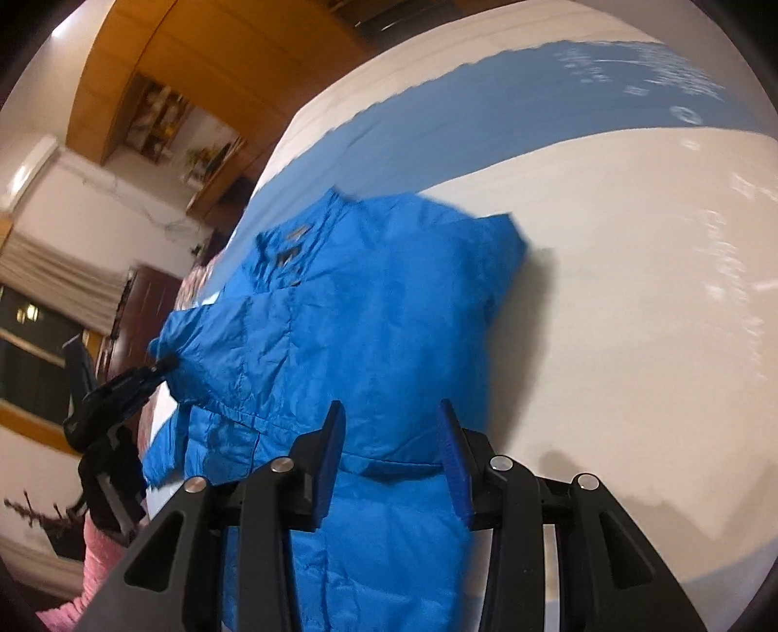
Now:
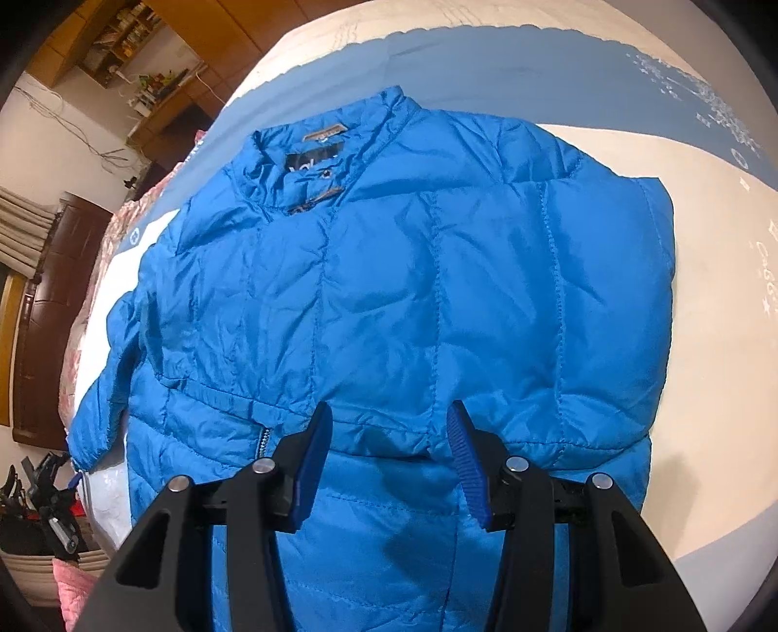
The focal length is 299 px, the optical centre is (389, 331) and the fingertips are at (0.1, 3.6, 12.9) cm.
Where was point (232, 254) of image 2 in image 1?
[230, 322]
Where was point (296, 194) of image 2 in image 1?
[277, 285]
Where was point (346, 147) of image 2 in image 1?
[305, 246]
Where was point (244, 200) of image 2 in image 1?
[252, 290]
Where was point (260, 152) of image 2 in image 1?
[260, 253]
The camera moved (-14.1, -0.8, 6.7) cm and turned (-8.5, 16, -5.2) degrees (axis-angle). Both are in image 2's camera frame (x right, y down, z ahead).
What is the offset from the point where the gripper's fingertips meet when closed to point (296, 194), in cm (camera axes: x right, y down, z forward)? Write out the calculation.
Same point in image 1: (277, 285)
Lens distortion: large, but it has little effect on this depth
With the camera's turn undone = (277, 285) rotated by (8.5, -16, 5.2) degrees = (168, 209)
Parallax in x = 168 - 296 = -128 px
Pixels from centre = 168 - 389 = -221 px
Depth = (focal length × move right - pixels from centre × move ahead) / parallax = (299 × (-14.1) - (-221) × 6.7) / (-128) = (-4215.9 - (-1480.7)) / (-128) = -2735.2 / (-128) = 21.4 cm
Right of the camera ≈ -7.5 cm
Down from the camera ≈ -11.0 cm
Offset = (right, down, depth) - fingertips = (-7.5, -11.0, 21.4) - (0.1, 3.6, 12.9) = (-7.6, -14.6, 8.5) cm
If I closed now, would that point be between the fingertips? no
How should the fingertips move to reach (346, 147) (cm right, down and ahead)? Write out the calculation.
Same point in image 1: (305, 246)
Lens distortion: large, but it has little effect on this depth
With the camera's turn undone = (305, 246) rotated by (8.5, -16, 5.2) degrees = (208, 167)
Parallax in x = 208 - 346 = -138 px
Pixels from centre = 208 - 389 = -181 px
Depth = (focal length × move right - pixels from centre × move ahead) / parallax = (299 × (-14.1) - (-181) × 6.7) / (-138) = (-4215.9 - (-1212.7)) / (-138) = -3003.2 / (-138) = 21.8 cm
Right of the camera ≈ -3.6 cm
Down from the camera ≈ -15.7 cm
Offset = (right, down, depth) - fingertips = (-3.6, -15.7, 21.8) - (0.1, 3.6, 12.9) = (-3.7, -19.3, 8.9) cm
If I closed now, would that point be between the fingertips? no
